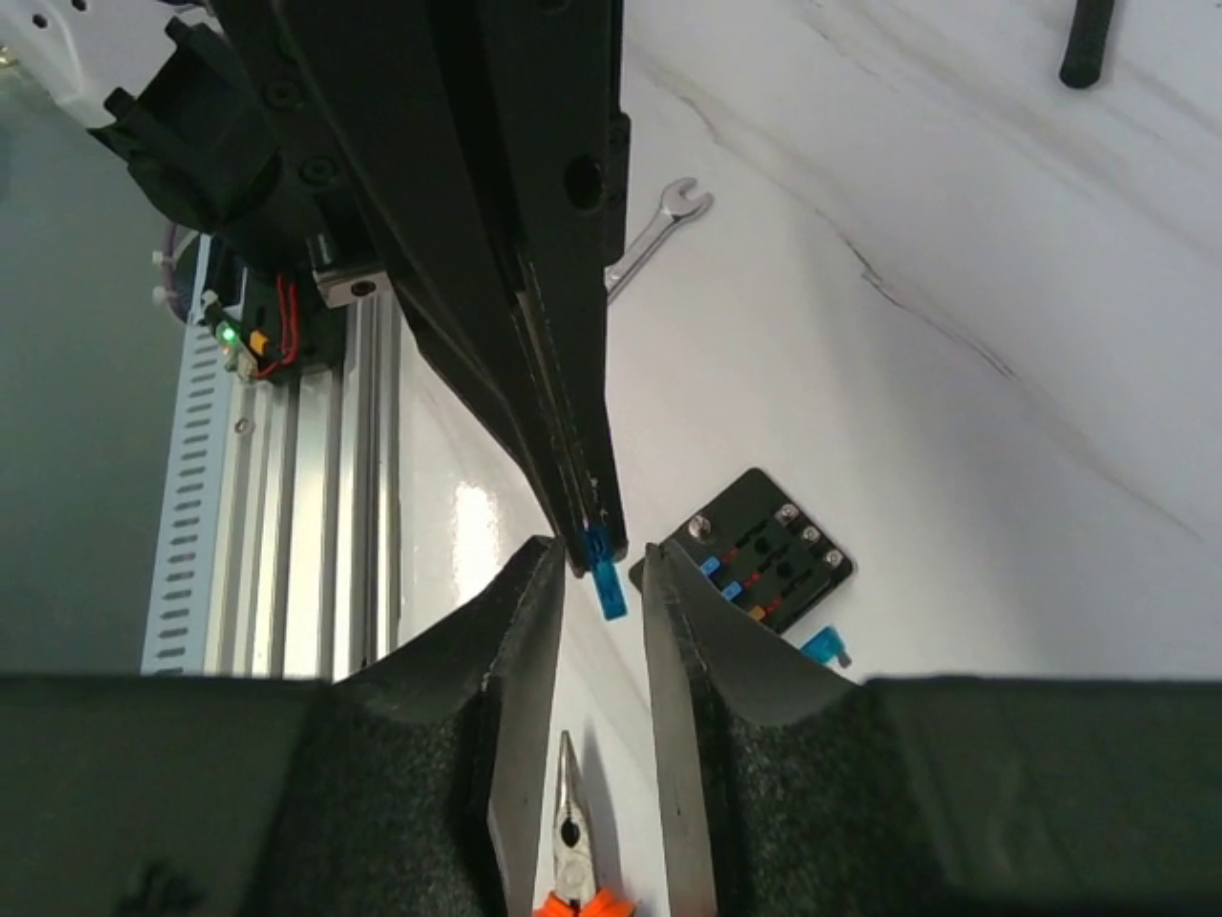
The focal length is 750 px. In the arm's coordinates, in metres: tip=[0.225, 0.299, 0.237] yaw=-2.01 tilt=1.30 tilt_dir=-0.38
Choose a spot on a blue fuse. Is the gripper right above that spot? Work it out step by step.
Blue fuse: pixel (604, 574)
Where the gripper would land: (606, 576)
Gap right in the image ≈ 0.000 m
Gap up in the image ≈ 0.001 m
Image right, in the arm's axes = (cos(yaw), sin(yaw)) = (cos(-2.01), sin(-2.01)) = (-0.425, -0.905)
Image up, in the arm's axes = (-sin(yaw), cos(yaw)) = (0.905, -0.425)
Move = gap right × image right + gap up × image up = 0.000 × (-0.425, -0.905) + 0.001 × (0.905, -0.425) = (0.001, 0.000) m
Goal = tip + move = (0.225, 0.299) + (0.001, 0.000) = (0.226, 0.299) m
Length of the move = √(0.001² + 0.000²) = 0.001 m
Lined up (within 0.02 m)? 0.001 < 0.02, so yes
